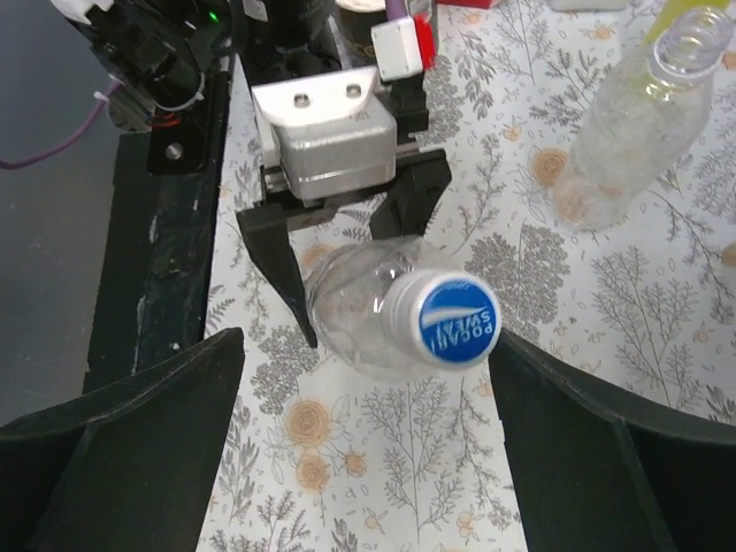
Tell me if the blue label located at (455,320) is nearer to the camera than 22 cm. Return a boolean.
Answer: true
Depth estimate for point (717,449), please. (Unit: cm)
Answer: approx. 5.2 cm
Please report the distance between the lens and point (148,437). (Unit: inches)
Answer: approx. 3.4 in
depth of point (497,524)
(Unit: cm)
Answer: approx. 35.8 cm
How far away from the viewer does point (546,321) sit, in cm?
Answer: approx. 39.0 cm
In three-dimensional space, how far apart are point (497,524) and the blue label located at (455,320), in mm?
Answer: approx. 302 mm
